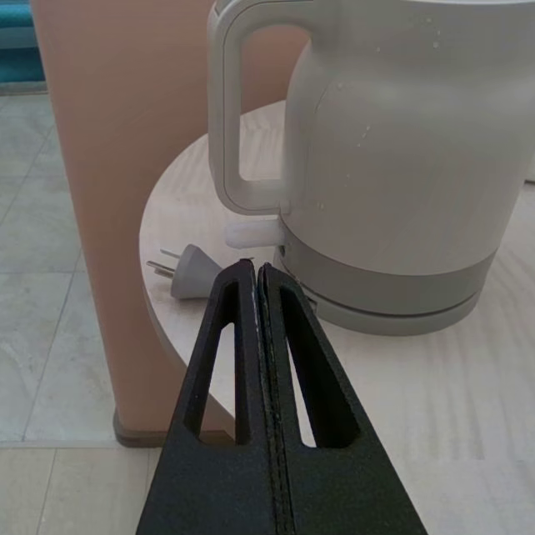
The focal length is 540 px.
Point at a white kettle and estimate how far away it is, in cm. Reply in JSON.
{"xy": [397, 167], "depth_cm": 27.6}
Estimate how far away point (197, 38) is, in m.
0.639
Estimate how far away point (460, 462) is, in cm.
27.1
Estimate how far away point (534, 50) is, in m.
0.251
